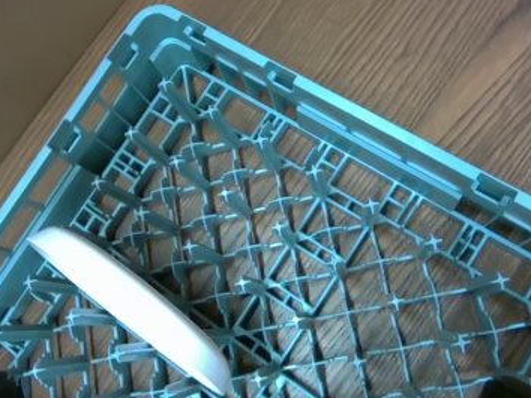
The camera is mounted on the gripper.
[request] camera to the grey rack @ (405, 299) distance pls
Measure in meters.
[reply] It's roughly 0.432 m from the lens.
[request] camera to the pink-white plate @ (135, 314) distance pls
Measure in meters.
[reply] It's roughly 0.329 m from the lens.
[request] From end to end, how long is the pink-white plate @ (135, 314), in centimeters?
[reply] 17.4 cm end to end.
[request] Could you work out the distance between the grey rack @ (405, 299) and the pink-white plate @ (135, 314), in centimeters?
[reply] They're about 23.9 cm apart.
